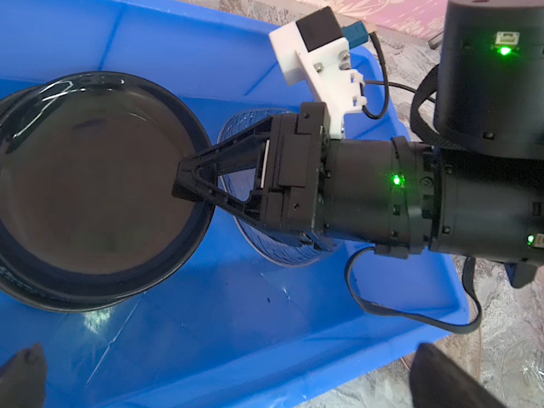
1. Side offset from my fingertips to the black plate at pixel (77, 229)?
Left by 92 mm
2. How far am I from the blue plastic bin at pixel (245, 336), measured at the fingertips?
Roughly 219 mm
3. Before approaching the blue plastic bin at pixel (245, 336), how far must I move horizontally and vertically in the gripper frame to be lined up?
Right by 16 mm and down by 167 mm
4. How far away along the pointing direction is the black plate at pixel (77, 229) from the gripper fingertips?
Roughly 130 mm
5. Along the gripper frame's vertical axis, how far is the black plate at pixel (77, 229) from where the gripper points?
Down by 60 mm
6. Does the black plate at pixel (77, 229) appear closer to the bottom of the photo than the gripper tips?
No
